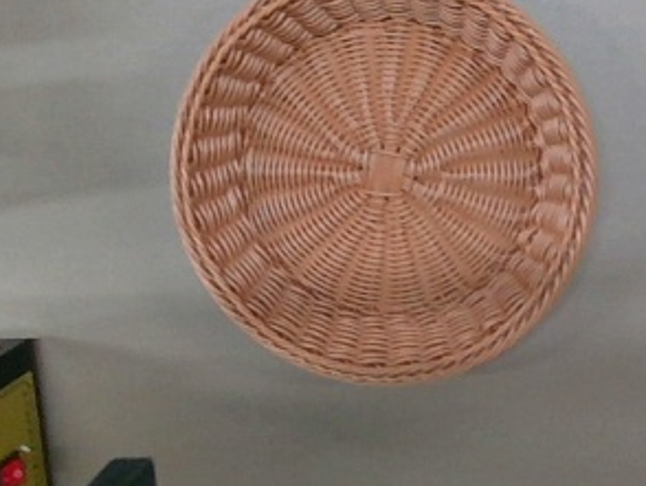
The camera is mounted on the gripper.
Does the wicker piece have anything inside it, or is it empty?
It is empty.
How far off is the basket at [383, 170] from whoever took this picture? A rough figure will do.
0.63 metres.
What's the length of the vector from the point at [352, 374] to the point at [379, 214]? A rough figure will do.
0.12 metres.
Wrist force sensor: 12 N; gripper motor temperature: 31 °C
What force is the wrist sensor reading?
The wrist force sensor is reading 12 N.
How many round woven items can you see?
Just one.
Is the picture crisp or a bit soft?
The picture is a bit soft and slightly blurry.
